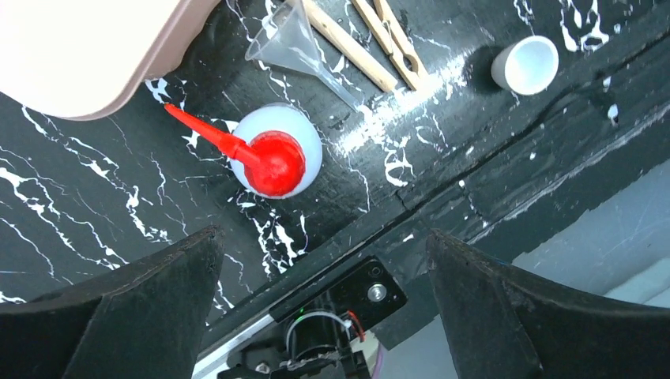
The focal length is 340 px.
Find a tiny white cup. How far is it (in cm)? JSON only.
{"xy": [524, 69], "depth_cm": 28.2}
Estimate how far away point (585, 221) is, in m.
0.37
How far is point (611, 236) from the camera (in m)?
0.38
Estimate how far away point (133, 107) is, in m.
0.29
